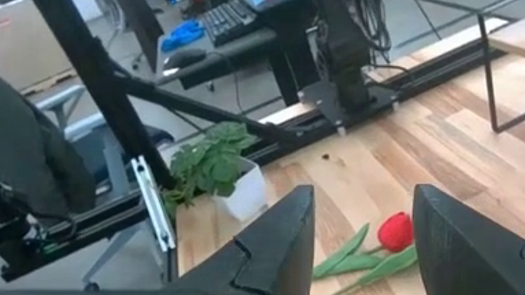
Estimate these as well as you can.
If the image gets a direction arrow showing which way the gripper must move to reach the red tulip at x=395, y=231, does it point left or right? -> Right.
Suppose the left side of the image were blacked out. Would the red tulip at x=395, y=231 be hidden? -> No.
